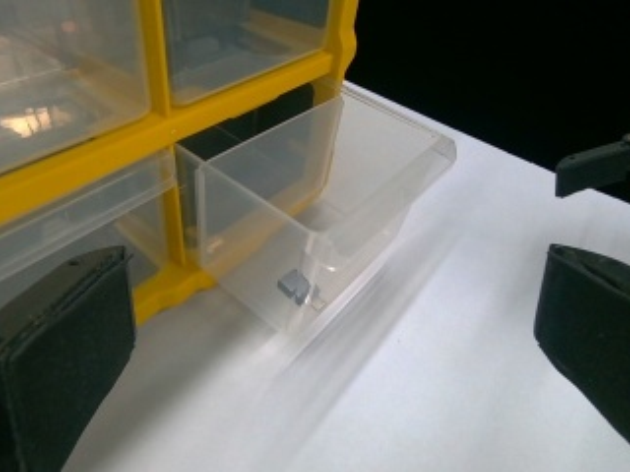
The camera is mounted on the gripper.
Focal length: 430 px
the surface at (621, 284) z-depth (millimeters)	76
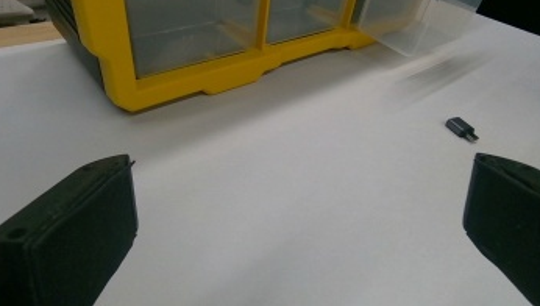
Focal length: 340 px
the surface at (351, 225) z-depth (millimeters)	202
